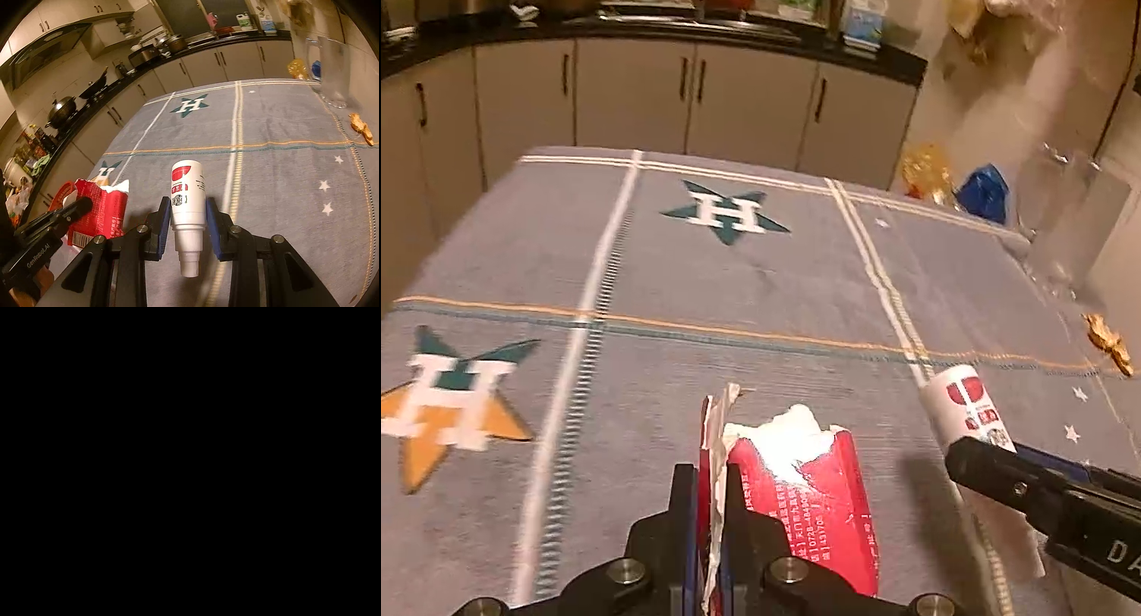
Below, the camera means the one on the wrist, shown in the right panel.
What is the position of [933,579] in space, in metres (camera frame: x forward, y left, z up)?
(0.173, -0.082, -0.118)

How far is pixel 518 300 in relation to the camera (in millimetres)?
255

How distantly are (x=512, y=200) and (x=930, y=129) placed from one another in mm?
1226

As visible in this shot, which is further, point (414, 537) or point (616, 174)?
point (616, 174)

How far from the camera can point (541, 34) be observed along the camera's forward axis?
113.4cm

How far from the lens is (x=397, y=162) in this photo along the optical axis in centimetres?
87.2

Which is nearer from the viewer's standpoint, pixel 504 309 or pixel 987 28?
pixel 504 309

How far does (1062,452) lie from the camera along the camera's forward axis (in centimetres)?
25.4

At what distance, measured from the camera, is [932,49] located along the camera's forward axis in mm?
1224

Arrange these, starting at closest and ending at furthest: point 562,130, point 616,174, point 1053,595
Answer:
point 1053,595, point 616,174, point 562,130

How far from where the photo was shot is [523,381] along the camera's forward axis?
0.684ft

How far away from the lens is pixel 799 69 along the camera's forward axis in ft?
4.201

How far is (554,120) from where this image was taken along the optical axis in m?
1.312

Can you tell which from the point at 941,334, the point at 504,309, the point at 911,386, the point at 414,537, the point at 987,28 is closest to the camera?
the point at 414,537

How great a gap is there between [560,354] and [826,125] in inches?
53.20

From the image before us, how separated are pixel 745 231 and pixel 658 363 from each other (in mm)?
167

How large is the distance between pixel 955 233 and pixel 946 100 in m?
0.895

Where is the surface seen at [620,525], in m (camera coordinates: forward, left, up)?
(0.165, 0.055, -0.087)

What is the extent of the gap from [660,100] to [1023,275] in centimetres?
120.3

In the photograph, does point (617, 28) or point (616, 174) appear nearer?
point (616, 174)

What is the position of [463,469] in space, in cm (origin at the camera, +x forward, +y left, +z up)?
(16.2, 12.7, -6.8)

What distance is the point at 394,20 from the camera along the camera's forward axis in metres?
1.027

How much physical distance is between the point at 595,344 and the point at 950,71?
1294 millimetres
